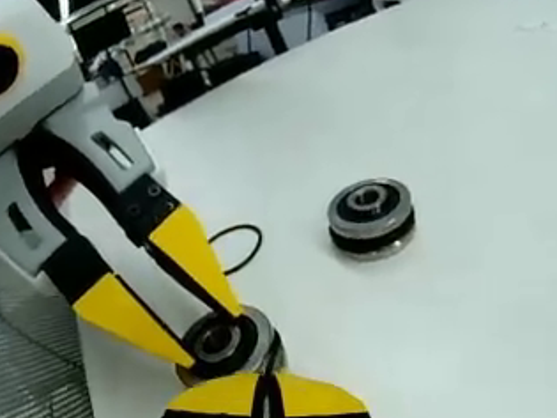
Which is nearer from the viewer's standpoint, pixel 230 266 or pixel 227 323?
pixel 227 323

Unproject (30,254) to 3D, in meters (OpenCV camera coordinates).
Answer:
(-0.094, 0.019, 0.120)

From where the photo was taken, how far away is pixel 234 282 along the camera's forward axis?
0.19m

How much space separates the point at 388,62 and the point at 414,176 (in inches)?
10.01

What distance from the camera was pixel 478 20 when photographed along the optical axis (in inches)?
17.60

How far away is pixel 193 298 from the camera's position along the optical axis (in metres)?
0.19

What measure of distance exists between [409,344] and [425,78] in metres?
0.28

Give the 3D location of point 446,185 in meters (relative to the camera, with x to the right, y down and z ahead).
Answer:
(0.092, -0.012, 0.191)

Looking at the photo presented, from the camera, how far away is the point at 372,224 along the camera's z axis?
16.0 centimetres

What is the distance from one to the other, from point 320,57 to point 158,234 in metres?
0.49

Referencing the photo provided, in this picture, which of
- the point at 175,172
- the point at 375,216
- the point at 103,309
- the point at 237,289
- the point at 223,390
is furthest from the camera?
the point at 175,172

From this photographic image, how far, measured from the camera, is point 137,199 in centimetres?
14.1

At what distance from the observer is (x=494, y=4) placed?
51.4 cm

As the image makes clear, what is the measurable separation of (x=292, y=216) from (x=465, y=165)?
0.11m

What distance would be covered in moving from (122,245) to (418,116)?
0.25 m

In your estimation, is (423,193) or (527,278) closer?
(527,278)

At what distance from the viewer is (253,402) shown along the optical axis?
88 mm

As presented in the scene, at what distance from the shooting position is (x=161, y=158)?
0.42m

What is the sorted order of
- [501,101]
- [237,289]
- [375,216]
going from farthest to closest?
[501,101], [237,289], [375,216]

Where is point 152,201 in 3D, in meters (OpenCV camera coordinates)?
(-0.050, -0.003, 0.142)

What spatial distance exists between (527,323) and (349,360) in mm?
69

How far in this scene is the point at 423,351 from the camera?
0.399ft

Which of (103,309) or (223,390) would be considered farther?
(103,309)
